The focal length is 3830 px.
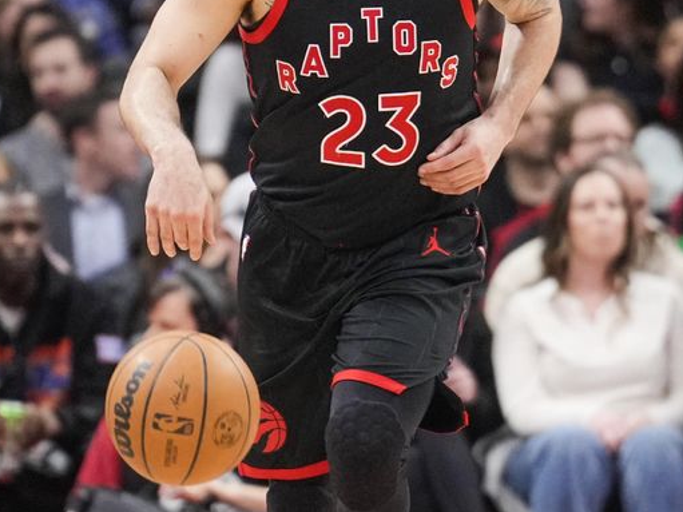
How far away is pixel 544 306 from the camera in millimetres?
15620

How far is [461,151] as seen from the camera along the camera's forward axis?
33.5 ft

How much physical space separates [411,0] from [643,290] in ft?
17.7

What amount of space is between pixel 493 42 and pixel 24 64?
2.53 m

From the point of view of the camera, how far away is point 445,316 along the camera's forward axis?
10.5 metres

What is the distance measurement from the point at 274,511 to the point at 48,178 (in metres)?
7.76

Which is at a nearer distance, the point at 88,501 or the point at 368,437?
the point at 368,437

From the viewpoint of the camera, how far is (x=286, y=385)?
10.9 meters

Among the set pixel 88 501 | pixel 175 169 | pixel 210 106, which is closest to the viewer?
pixel 175 169

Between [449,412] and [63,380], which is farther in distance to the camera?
[63,380]

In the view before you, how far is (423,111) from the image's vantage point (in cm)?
1041

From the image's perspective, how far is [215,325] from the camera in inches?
598

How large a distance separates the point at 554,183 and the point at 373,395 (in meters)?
8.10

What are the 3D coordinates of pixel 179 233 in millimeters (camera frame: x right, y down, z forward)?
(-395, -55, 9360)

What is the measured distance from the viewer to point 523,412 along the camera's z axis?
49.9ft

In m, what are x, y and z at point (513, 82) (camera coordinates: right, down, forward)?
(0.48, -0.49, 10.76)

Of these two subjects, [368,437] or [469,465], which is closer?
[368,437]

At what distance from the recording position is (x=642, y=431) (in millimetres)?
14736

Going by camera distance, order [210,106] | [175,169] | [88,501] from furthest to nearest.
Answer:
[210,106]
[88,501]
[175,169]

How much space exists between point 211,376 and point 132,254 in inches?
291

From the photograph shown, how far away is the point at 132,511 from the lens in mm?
14009

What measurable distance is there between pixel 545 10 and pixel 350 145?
0.88 m

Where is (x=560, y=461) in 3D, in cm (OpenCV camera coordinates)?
(84, 78, 1462)
